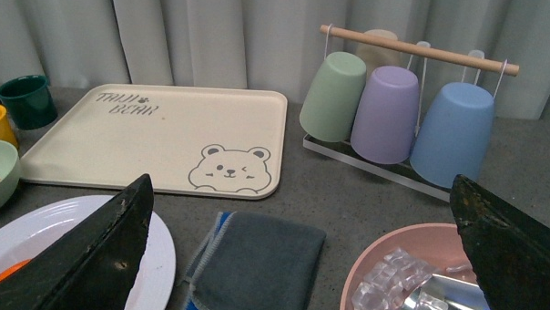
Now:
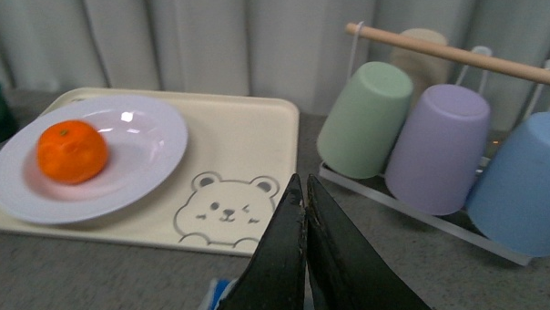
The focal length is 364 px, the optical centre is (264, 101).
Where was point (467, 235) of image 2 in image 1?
[413, 184]
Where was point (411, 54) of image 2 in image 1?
[371, 48]
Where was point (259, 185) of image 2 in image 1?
[254, 153]
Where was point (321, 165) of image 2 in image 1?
[304, 138]
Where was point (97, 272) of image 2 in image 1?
hidden
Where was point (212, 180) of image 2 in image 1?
[217, 150]
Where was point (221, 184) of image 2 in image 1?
[225, 152]
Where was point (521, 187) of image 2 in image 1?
[439, 135]
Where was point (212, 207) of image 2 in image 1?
[218, 168]
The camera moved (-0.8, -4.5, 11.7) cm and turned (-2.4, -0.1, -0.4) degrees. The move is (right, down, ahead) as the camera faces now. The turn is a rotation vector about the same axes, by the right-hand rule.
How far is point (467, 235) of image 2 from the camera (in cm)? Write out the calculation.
Same point in image 1: (413, 184)
Lens distortion: small
Corrected for the turn = (413, 184) rotated by (2.4, 0.1, 0.4) degrees = (412, 169)
Parallax in y = 169 - 235 = -66 px
Pixels from centre = 169 - 101 = 68 px
Depth = (focal length * move down - pixels from centre * move ahead) / parallax = (364 * (-4.5) - 68 * 11.7) / (-66) = (-1638 - 795.6) / (-66) = -2433.6 / (-66) = 36.9 cm
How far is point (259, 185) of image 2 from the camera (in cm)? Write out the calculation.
Same point in image 1: (254, 153)
Lens distortion: small
Corrected for the turn = (254, 153) rotated by (2.4, 0.1, 0.4) degrees = (254, 137)
Parallax in y = 137 - 185 = -48 px
Pixels from centre = 137 - 101 = 36 px
Depth = (focal length * move down - pixels from centre * move ahead) / parallax = (364 * (-4.5) - 36 * 11.7) / (-48) = (-1638 - 421.2) / (-48) = -2059.2 / (-48) = 42.9 cm
